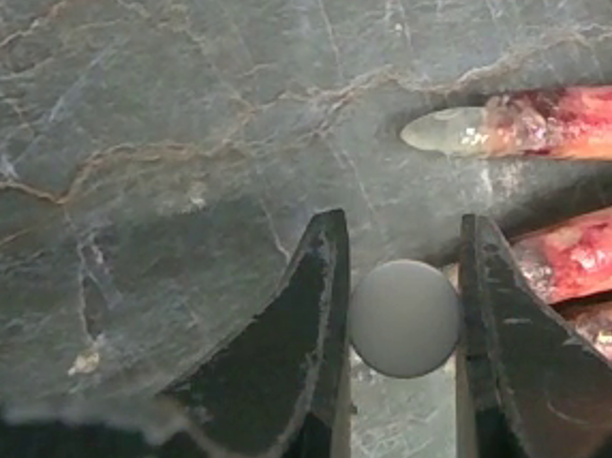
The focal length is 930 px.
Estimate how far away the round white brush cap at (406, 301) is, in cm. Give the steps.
Actual size ≈ 1.5 cm
Endpoints: (406, 260), (406, 377)
Size in pixels = 377 - 260 = 117 px
Distance = focal length * actual size / size in pixels = 930 * 1.5 / 117 = 11.9 cm
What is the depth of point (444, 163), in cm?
18.1
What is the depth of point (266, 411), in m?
0.077
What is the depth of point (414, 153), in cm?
17.8
